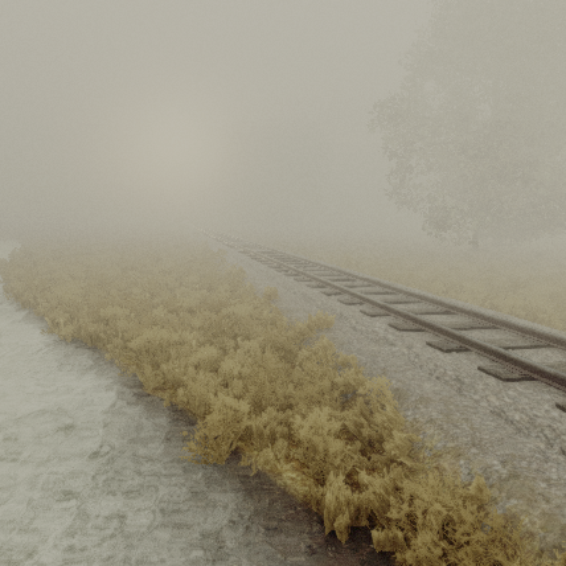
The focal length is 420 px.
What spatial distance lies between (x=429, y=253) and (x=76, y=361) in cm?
2544

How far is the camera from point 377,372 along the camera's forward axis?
637cm

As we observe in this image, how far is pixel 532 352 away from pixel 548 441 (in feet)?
9.82

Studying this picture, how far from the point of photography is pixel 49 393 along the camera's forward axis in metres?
6.45

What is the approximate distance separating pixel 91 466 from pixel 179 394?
164 centimetres

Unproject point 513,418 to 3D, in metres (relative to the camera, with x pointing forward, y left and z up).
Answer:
(4.98, -2.58, -1.55)

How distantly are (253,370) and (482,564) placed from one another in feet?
13.4

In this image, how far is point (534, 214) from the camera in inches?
1180

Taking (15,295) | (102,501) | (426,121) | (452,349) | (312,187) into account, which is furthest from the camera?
(312,187)

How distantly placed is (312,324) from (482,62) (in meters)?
25.4

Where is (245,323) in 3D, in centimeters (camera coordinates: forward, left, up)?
(890, 83, -88)

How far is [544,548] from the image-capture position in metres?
3.24

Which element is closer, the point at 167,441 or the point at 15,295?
the point at 167,441

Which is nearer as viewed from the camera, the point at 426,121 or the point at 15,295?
the point at 15,295

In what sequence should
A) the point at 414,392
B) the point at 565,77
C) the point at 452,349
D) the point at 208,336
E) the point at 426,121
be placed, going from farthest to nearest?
the point at 426,121
the point at 565,77
the point at 208,336
the point at 452,349
the point at 414,392

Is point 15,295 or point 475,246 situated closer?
point 15,295

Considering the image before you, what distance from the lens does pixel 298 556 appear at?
3.47m

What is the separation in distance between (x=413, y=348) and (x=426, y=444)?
275 centimetres

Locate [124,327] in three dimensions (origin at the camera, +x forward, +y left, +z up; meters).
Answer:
(8.73, 3.41, -0.97)

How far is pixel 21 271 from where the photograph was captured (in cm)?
1482

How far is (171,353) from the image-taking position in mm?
7709

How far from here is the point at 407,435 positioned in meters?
4.67

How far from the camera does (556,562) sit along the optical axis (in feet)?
9.31
